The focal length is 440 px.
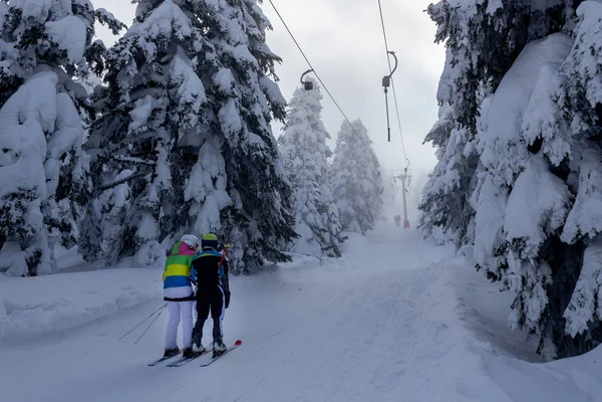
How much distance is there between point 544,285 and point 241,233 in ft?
30.1

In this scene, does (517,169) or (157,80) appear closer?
(517,169)

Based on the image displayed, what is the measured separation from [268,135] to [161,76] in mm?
3625

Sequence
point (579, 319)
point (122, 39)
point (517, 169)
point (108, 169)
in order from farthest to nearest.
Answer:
point (108, 169) > point (122, 39) > point (517, 169) > point (579, 319)

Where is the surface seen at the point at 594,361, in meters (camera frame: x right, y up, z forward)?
(3.30, -1.80, 4.89)

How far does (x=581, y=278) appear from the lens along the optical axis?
17.1ft

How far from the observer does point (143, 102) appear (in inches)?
486

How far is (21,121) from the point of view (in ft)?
33.6

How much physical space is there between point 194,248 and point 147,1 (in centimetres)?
972

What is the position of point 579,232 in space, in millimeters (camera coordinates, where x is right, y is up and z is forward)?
(3327, -378, 5199)

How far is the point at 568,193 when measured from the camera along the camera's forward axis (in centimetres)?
554

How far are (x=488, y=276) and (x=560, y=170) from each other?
1.96 metres

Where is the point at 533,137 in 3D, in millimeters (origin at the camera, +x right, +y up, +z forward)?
(2953, 810, 5531)

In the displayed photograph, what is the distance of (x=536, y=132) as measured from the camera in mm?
5500

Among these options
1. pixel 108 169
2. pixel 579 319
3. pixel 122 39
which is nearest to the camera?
pixel 579 319

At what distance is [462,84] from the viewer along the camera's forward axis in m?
7.36

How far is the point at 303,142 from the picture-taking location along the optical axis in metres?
33.6

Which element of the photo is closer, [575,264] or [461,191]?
[575,264]

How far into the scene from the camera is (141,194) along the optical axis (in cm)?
1249

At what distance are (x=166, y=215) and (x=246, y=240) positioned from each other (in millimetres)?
2554

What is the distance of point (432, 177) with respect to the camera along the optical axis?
25.6 metres

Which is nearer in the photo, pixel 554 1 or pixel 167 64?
pixel 554 1

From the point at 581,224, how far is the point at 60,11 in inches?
515
